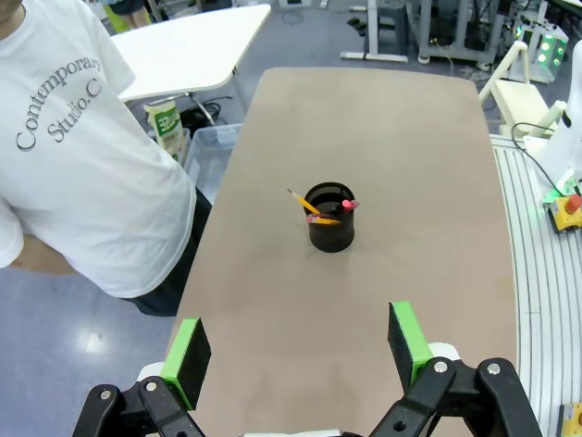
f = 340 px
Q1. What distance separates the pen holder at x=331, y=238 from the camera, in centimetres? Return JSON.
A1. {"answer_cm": 55.4}

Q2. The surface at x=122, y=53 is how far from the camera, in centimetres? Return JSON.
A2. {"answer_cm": 123.0}

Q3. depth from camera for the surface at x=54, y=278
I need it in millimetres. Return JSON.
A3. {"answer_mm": 1795}

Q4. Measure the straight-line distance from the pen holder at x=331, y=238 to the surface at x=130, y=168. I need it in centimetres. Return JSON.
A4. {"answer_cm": 39.7}

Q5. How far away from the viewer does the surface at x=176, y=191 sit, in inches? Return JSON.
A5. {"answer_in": 29.3}

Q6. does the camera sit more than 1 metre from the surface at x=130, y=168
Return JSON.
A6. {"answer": false}

